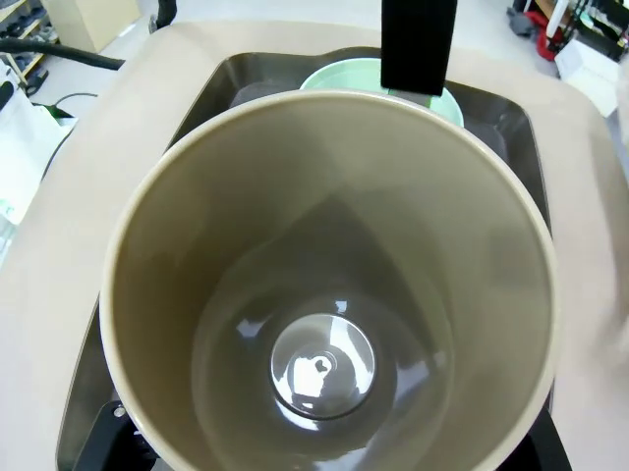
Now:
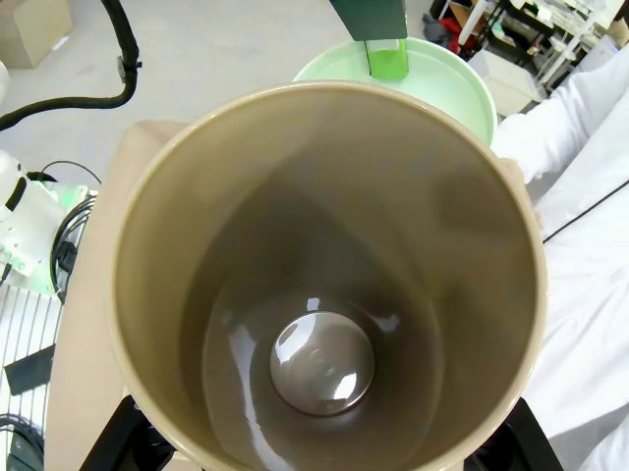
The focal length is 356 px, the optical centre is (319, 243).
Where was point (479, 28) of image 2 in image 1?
[566, 20]
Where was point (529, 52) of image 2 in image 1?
[619, 44]
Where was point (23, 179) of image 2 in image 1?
[9, 85]
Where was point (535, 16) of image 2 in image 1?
[622, 5]
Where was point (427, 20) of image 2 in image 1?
[511, 13]
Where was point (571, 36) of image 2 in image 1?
out of view
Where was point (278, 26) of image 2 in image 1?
[357, 14]
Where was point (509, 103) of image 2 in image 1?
[605, 98]
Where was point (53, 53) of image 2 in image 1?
[118, 40]
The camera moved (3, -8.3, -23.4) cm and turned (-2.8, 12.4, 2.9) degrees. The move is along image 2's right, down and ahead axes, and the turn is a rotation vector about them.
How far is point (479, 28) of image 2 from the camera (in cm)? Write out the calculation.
Same point in image 1: (566, 20)
Lens distortion: too large to triangulate
Depth by eye: about 209.0 cm
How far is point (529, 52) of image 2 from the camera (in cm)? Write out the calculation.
Same point in image 1: (619, 44)
Lens distortion: too large to triangulate
Depth by eye: about 189.4 cm
